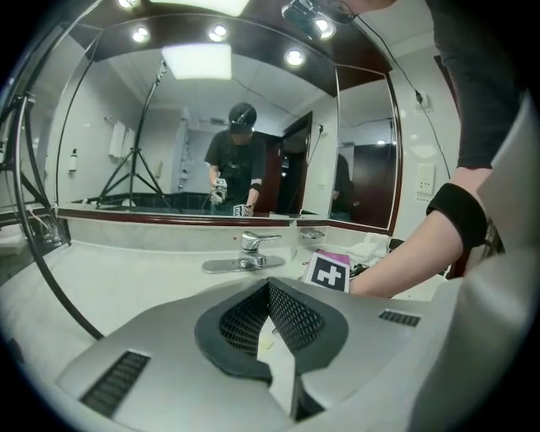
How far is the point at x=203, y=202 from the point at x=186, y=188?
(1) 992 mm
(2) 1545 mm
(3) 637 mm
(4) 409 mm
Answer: (4) 409 mm
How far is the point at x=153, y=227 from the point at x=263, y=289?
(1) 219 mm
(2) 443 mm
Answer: (2) 443 mm
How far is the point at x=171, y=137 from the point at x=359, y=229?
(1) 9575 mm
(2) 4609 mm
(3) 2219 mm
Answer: (3) 2219 mm
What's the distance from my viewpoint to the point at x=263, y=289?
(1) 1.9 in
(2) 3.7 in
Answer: (2) 3.7 in
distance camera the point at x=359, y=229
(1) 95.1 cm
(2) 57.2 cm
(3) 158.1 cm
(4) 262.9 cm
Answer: (2) 57.2 cm
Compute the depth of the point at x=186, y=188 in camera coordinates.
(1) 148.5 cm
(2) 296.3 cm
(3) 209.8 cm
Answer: (3) 209.8 cm
